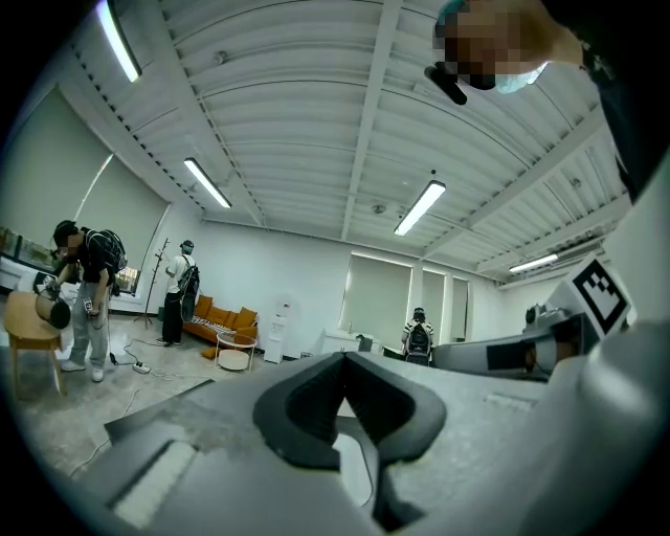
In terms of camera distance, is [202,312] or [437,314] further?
[437,314]

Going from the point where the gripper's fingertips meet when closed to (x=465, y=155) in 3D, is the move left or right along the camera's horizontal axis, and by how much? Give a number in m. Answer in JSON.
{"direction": "right", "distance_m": 1.248}

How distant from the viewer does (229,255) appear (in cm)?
307.6

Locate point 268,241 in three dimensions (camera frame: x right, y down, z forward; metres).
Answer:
(-1.575, -0.698, 3.249)

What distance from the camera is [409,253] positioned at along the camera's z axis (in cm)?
324.1

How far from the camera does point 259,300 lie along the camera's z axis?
2.939 meters

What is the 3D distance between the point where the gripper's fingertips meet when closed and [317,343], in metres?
3.081

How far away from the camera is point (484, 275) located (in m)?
3.304

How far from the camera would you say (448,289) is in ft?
11.184

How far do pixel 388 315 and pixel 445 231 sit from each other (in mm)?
1973

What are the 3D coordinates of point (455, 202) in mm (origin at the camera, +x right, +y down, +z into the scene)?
(1571, -962, 1763)

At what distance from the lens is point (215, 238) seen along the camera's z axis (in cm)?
312.5

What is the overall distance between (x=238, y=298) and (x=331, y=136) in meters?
3.200

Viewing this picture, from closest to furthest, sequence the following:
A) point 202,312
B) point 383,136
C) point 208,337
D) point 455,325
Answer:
point 383,136, point 208,337, point 202,312, point 455,325

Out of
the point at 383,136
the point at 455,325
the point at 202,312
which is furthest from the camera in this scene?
the point at 455,325

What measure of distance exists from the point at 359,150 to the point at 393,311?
2.933m

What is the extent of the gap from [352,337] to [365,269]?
146.9cm

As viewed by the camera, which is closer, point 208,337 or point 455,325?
point 208,337

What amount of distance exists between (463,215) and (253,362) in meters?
4.017

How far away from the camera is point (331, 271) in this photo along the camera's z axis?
3246 mm

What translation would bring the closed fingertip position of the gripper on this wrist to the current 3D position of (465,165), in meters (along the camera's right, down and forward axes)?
(1.324, -1.200, 1.116)

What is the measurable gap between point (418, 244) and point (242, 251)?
3794mm

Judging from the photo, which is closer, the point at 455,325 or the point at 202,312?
the point at 202,312

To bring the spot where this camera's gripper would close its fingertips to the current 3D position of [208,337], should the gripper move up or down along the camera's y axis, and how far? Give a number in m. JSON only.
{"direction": "down", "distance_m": 1.056}

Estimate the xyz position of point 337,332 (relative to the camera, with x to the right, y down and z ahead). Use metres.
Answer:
(-0.051, 1.085, 2.777)

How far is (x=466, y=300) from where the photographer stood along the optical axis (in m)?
3.391

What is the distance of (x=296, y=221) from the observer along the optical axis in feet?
10.316
